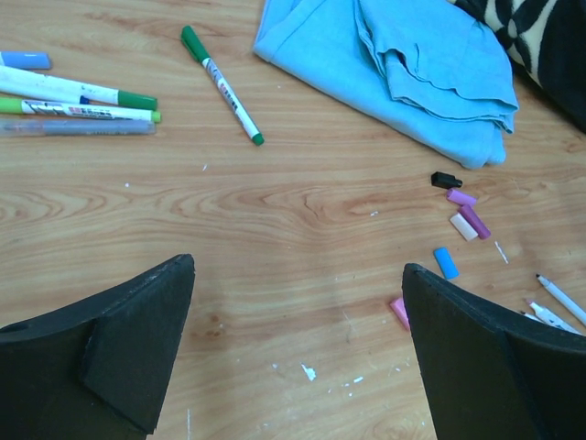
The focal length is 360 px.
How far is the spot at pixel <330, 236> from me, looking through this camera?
327 mm.
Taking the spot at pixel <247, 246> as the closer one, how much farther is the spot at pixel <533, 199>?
136 mm.
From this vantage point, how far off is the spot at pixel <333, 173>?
354 mm.
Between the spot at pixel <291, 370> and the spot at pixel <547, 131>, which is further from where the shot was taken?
The spot at pixel <547, 131>.
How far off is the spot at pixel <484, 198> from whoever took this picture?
409 mm.
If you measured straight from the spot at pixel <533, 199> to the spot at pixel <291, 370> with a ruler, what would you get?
364 mm.
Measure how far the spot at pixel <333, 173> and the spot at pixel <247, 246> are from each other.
116 mm.
